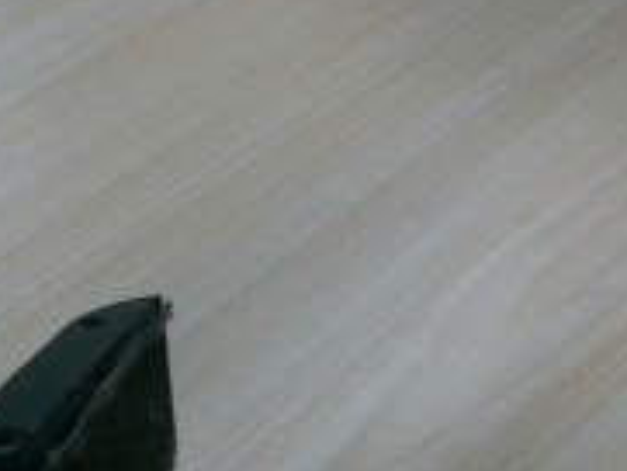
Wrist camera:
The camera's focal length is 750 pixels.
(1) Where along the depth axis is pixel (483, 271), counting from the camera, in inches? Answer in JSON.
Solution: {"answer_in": 6.0}
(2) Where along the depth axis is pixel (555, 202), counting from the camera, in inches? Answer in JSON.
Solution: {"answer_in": 6.4}
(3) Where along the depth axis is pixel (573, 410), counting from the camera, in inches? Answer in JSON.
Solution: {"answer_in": 5.3}
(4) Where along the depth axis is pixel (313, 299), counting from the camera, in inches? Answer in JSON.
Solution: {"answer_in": 6.0}
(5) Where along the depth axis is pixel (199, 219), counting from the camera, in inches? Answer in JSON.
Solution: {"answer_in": 6.5}
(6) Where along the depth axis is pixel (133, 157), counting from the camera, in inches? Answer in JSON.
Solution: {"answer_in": 6.9}
